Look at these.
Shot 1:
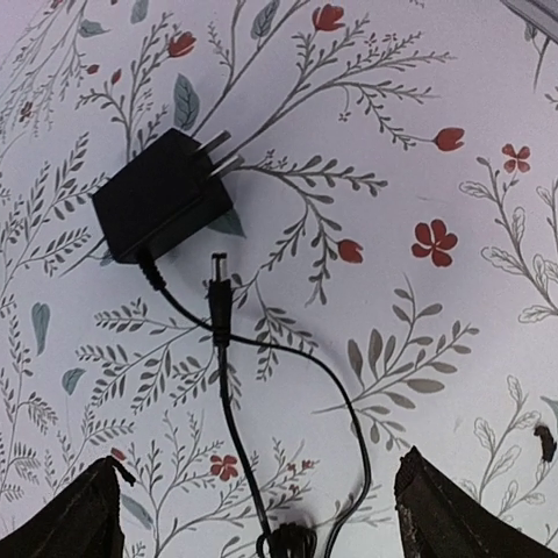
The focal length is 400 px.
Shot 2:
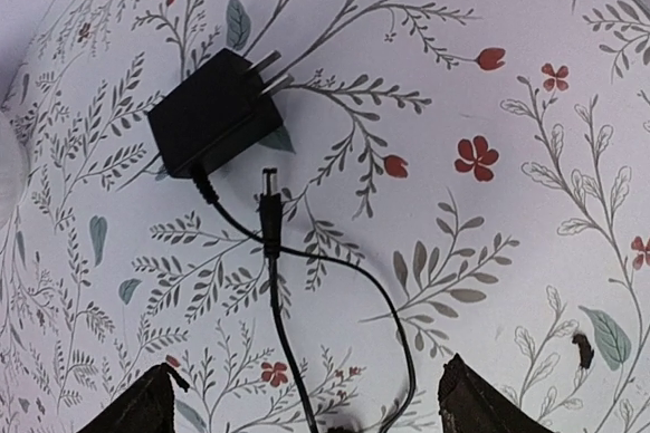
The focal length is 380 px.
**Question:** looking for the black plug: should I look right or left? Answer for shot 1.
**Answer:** left

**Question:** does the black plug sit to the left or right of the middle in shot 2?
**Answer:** left

